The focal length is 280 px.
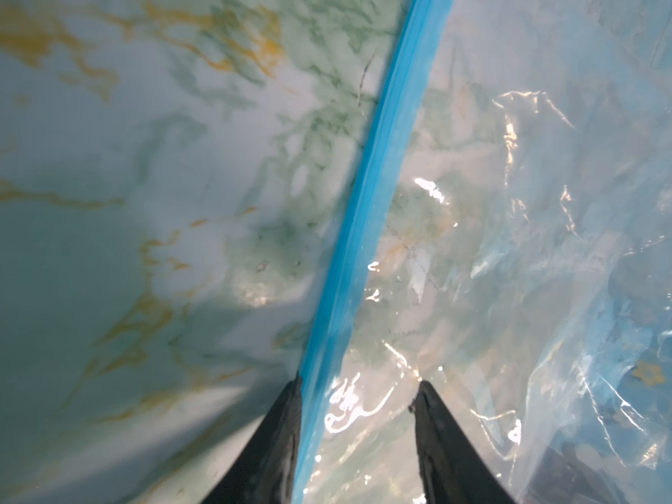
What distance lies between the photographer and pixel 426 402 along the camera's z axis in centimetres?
8.5

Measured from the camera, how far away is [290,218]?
0.273 ft

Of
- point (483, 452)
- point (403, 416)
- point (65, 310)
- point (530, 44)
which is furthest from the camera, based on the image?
point (483, 452)

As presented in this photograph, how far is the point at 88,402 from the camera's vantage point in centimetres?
6.9

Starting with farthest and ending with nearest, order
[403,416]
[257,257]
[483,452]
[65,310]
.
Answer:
[483,452]
[403,416]
[257,257]
[65,310]

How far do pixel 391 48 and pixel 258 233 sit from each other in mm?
66

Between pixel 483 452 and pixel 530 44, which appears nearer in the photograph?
pixel 530 44

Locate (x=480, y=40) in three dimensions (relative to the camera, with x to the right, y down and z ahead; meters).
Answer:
(0.056, -0.077, 0.102)

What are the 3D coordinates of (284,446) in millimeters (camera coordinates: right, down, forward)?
(-13, 49, 80)

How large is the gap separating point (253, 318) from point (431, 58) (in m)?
0.098

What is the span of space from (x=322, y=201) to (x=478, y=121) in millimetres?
82

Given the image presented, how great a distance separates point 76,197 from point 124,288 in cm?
2.0

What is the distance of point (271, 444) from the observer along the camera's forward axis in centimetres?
7.1

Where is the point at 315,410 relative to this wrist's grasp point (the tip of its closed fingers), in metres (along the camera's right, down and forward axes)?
(-0.014, 0.012, 0.015)

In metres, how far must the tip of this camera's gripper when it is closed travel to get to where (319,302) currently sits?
0.032

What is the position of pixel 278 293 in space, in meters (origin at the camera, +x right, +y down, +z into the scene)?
(-0.017, 0.012, 0.089)

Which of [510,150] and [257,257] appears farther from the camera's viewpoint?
[510,150]

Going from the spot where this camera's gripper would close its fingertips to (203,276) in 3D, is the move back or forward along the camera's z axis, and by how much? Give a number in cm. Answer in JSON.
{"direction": "back", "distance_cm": 2.3}

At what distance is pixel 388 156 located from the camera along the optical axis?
0.312ft

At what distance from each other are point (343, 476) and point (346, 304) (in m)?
0.093

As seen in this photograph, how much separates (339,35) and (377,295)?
0.277 feet

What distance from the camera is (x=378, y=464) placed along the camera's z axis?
0.528ft

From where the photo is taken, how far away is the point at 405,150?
9.9cm

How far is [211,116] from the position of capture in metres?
0.064

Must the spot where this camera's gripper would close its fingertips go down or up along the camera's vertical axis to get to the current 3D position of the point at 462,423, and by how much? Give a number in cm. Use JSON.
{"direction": "down", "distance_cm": 6.5}

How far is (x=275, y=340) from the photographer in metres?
0.094
